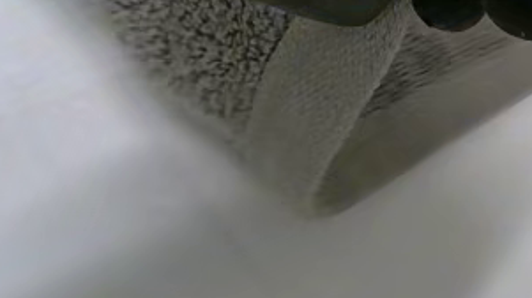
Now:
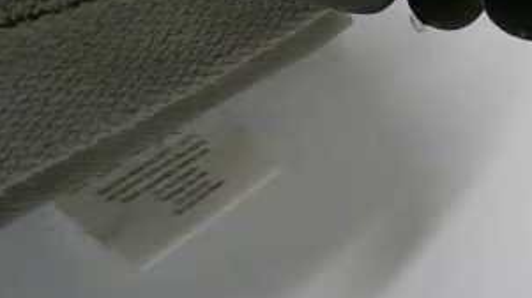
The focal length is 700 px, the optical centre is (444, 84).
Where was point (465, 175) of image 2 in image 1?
out of view
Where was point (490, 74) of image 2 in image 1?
out of view
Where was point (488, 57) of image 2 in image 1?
out of view
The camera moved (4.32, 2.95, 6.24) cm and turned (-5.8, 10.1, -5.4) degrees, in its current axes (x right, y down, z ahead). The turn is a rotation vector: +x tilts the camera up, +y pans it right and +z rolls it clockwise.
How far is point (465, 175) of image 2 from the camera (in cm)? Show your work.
In image 1: out of view, so can't triangulate
Depth by eye ≈ 23.1 cm
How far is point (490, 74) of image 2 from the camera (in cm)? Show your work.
In image 1: out of view, so can't triangulate
Depth by eye ≈ 26.6 cm
